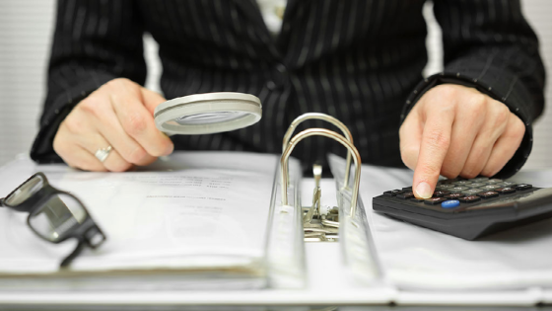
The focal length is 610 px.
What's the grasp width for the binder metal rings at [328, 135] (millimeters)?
Approx. 61 mm.
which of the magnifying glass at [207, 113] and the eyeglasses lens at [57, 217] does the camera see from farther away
The magnifying glass.
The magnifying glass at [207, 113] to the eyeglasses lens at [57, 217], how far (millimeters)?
Approx. 144 mm.
